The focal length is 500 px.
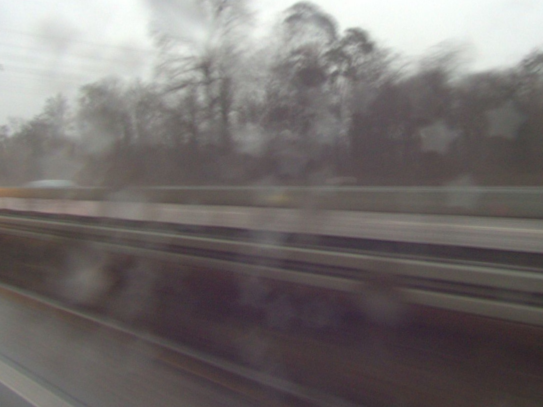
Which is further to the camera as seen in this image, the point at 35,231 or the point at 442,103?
the point at 442,103

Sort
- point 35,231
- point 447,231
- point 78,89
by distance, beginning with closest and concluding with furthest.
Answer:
1. point 447,231
2. point 35,231
3. point 78,89

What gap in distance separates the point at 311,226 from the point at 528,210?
6.21 ft

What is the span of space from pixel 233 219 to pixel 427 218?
208cm

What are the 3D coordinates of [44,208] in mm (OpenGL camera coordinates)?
(-3905, -77, -8856)

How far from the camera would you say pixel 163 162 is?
164 ft

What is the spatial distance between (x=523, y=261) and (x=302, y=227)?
1.87 metres

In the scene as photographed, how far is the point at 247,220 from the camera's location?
201 inches

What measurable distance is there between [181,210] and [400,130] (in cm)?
3521

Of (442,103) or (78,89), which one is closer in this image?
(442,103)

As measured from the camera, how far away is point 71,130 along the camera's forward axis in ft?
264

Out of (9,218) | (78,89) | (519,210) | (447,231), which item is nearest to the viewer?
(519,210)

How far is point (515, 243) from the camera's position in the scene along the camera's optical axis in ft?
11.8

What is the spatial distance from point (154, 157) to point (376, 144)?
49.1m

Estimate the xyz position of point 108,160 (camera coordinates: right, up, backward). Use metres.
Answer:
(-17.94, 4.66, -55.97)

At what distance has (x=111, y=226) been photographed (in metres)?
7.71

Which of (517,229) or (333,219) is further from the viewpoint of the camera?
(333,219)

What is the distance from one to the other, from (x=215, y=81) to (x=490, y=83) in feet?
86.4

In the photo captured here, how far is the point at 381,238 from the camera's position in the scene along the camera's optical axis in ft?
14.8

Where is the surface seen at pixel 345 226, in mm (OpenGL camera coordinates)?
(634, -192, -4243)

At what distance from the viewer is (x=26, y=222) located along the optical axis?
848cm

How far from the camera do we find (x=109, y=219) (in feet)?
25.5

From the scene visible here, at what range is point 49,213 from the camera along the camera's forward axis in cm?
960
